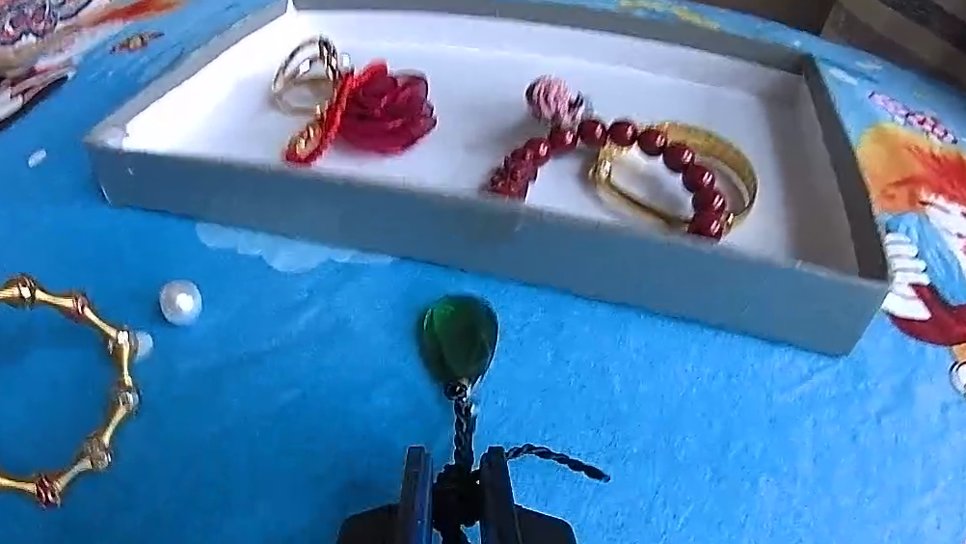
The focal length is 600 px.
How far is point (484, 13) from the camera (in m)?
0.285
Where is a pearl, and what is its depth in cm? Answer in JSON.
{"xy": [177, 297], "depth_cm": 17.5}
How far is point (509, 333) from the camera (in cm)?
17.3
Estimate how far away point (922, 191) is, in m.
0.213
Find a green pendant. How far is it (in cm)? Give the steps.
Position in the image: (461, 323)
Edges: (419, 341), (496, 341)
Apparent size = 496 - 419 = 77 px
True size ≈ 2.2 cm
Depth = focal length · true size / apparent size = 600 · 2.2 / 77 = 17.1 cm
